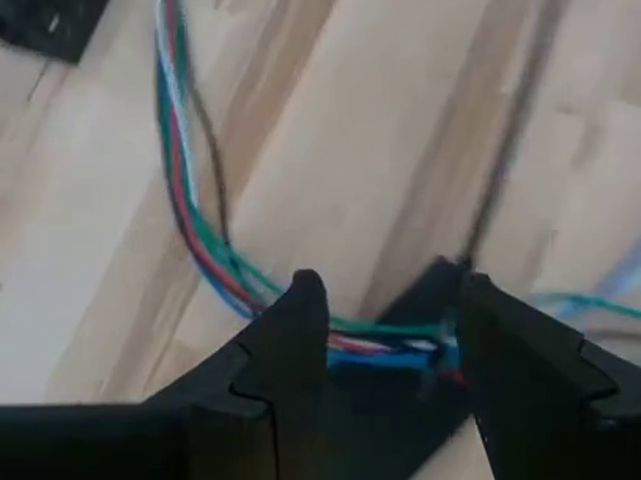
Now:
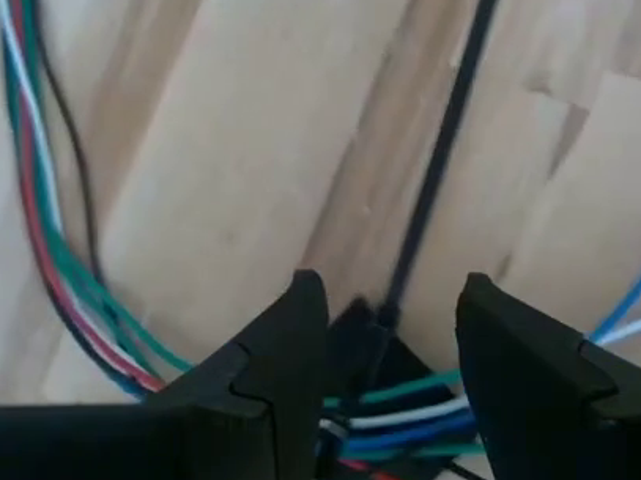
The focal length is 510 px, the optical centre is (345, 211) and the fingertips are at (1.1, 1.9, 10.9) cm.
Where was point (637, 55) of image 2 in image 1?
[636, 91]
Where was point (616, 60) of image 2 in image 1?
[621, 94]
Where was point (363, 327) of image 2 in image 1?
[444, 275]
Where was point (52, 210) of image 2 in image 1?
[191, 192]
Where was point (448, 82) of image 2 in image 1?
[503, 103]
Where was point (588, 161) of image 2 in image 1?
[605, 160]
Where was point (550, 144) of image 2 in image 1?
[576, 148]
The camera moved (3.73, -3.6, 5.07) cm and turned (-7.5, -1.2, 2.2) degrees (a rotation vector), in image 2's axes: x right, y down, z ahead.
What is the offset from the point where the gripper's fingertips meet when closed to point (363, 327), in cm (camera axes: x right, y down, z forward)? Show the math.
In image 1: (444, 275)
Lens distortion: small
Without the rotation = (444, 275) rotated by (7.5, 1.2, -2.2) degrees = (455, 204)
Parallax in y = 204 - 327 = -123 px
Pixels from centre = 204 - 211 = -7 px
Depth = (focal length × move down - pixels from centre × move ahead) / parallax = (510 × (-3.6) - (-7) × 5.07) / (-123) = (-1836 - (-35.49)) / (-123) = -1800.51 / (-123) = 14.6 cm
Right of the camera = (x - centre x) × depth / focal length = (363 - 345) × 14.6 / 510 = 0.5 cm
Down from the camera = (y - centre y) × depth / focal length = (327 - 211) × 14.6 / 510 = 3.3 cm
Offset = (right, down, depth) - fingertips = (0.5, 3.3, 14.6) - (1.1, 1.9, 10.9) = (-0.6, 1.4, 3.7) cm
Between the fingers? no
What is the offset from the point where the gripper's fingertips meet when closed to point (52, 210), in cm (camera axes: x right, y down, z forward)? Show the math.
In image 1: (191, 192)
Lens distortion: small
Without the rotation = (191, 192) rotated by (7.5, 1.2, -2.2) degrees = (199, 131)
Parallax in x = 199 - 52 = 147 px
Pixels from centre = 199 - 345 = -146 px
Depth = (focal length × move right - pixels from centre × move ahead) / parallax = (510 × 3.73 - (-146) × 5.07) / 147 = (1902.3 - (-740.22)) / 147 = 2642.52 / 147 = 18.0 cm
Right of the camera = (x - centre x) × depth / focal length = (52 - 345) × 18.0 / 510 = -10.3 cm
Down from the camera = (y - centre y) × depth / focal length = (210 - 211) × 18.0 / 510 = 0.0 cm
Offset = (right, down, depth) - fingertips = (-10.3, 0.0, 18.0) - (1.1, 1.9, 10.9) = (-11.4, -1.9, 7.1) cm
Between the fingers? no
